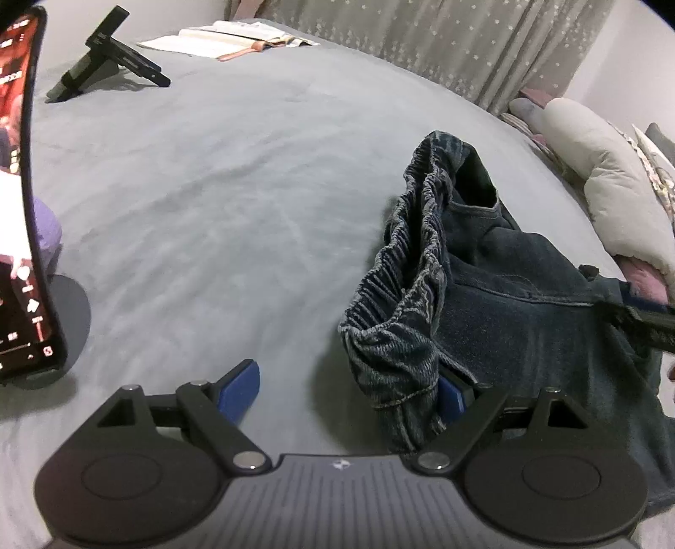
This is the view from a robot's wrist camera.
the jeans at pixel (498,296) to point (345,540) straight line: 8.6 inches.
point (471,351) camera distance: 7.5 inches.
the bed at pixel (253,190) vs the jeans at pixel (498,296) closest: The jeans.
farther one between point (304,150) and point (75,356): Point (304,150).
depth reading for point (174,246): 7.9 inches.
